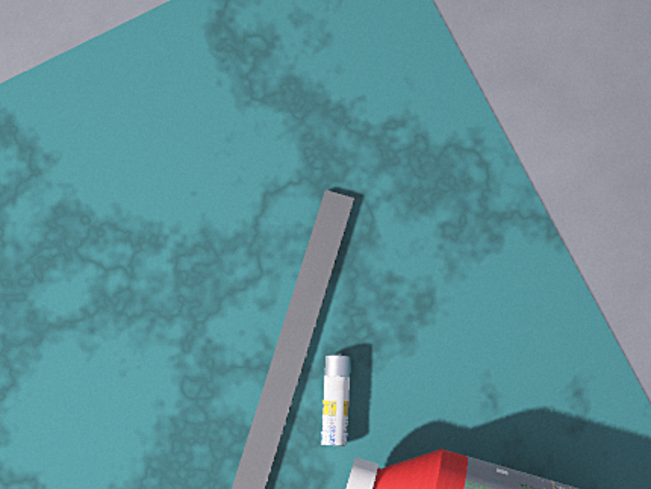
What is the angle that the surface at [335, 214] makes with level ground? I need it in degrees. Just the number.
0
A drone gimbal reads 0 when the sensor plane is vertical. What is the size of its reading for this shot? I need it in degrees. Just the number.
80
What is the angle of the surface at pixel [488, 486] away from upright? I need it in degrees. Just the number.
48
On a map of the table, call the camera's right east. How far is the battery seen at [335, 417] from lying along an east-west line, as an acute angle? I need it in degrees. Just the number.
87
